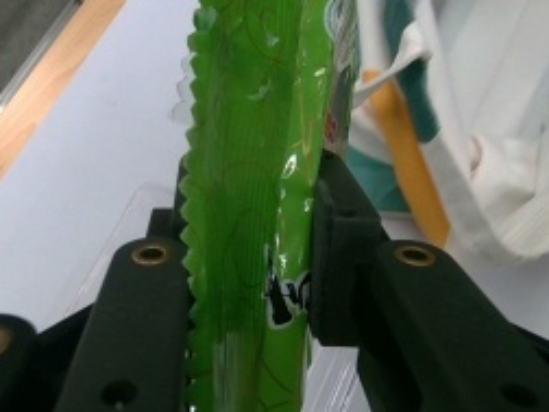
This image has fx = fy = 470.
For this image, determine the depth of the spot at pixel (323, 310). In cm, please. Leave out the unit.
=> 8.9
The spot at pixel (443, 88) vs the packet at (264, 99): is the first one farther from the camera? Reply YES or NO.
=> YES
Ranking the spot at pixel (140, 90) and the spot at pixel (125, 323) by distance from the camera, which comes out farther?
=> spot at pixel (140, 90)
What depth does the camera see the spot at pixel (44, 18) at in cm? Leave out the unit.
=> 127.6
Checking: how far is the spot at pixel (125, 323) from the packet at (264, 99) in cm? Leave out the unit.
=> 4.7
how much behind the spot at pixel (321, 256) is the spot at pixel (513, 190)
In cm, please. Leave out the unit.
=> 21.7
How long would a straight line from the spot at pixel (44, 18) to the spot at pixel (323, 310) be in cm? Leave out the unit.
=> 147.0
